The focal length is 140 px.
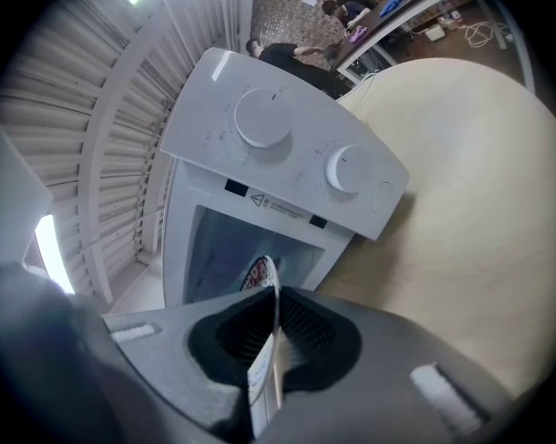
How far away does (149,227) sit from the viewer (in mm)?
2354

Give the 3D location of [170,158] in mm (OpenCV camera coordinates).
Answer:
(-2055, -1218, 2126)

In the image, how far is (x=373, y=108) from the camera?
0.768 ft

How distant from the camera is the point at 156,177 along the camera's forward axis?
2112mm

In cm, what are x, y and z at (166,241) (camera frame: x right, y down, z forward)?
(-13.1, 2.3, 13.5)

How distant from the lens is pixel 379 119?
0.21 metres

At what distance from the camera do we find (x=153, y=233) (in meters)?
2.42

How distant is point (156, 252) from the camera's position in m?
2.65

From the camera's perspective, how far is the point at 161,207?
2425mm

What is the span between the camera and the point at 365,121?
0.25m

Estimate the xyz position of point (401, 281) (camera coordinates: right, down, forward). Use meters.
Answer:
(0.149, 0.072, 0.125)

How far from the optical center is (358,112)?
28.7 cm
